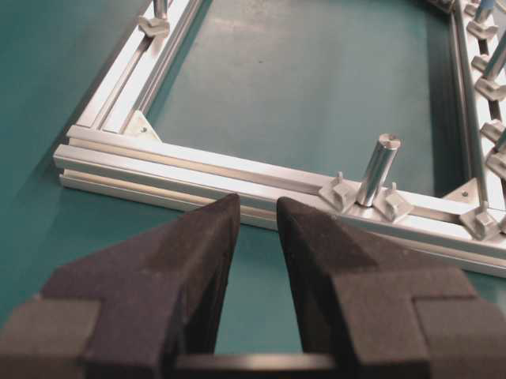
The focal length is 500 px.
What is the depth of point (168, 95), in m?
0.402
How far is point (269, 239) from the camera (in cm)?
32.1
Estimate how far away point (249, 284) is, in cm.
29.8
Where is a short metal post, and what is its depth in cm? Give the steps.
Location: (389, 144)
Edge pixels: (368, 165), (387, 174)
Span in pixels = √((387 − 368)² + (174 − 165)²) = 21 px
Real span ≈ 1.1 cm
Depth = focal length × real span ÷ span in pixels = 500 × 1.1 ÷ 21 = 26.2 cm
